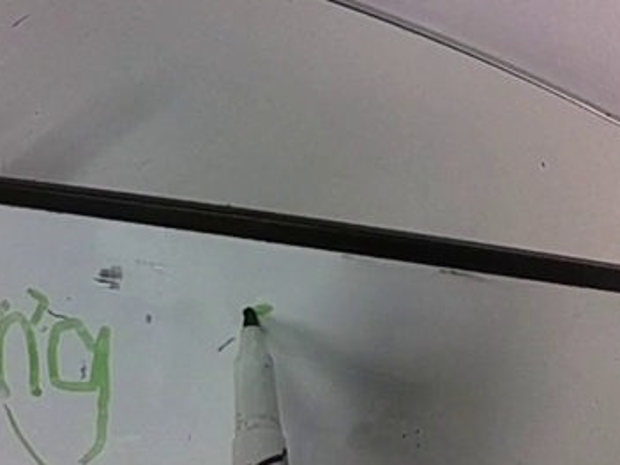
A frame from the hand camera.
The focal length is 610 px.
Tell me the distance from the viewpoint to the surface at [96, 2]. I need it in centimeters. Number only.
55.2

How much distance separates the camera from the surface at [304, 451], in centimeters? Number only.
14.4

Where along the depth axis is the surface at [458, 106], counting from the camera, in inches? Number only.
18.9

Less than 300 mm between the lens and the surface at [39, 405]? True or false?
true

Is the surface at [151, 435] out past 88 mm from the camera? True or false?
true

